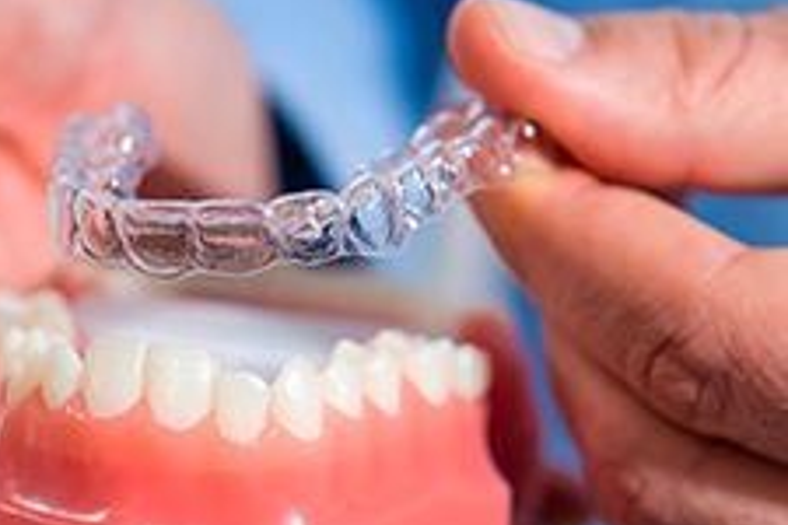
The distance of the dental model seen at x=222, y=453 from the clear aligner seen at x=274, y=222 is about 2.9 cm.
In the real world, the longest dimension of the clear aligner is about 5.4 cm.
Measured from the camera, the clear aligner is 43.2 cm away.
